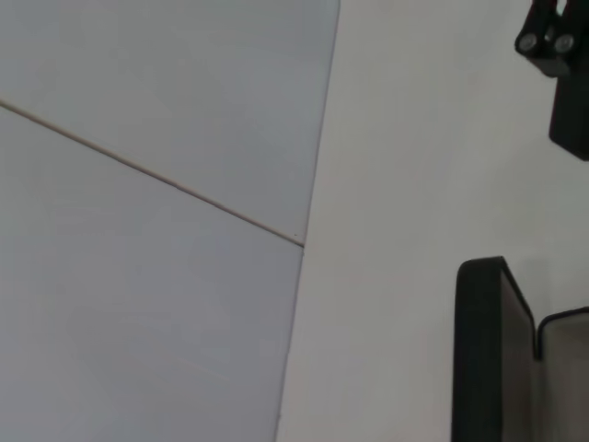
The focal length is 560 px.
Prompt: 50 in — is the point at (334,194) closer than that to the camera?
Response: yes

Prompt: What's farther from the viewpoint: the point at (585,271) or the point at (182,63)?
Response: the point at (182,63)

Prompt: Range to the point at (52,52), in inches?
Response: roughly 16.1 in

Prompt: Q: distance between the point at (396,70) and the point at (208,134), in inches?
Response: roughly 6.8 in

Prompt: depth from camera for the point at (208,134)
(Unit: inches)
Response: roughly 18.3 in

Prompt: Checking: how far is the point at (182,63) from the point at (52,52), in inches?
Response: roughly 4.2 in

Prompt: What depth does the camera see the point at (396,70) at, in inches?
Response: roughly 19.3 in

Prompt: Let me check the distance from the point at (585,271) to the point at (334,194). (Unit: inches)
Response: roughly 9.9 in

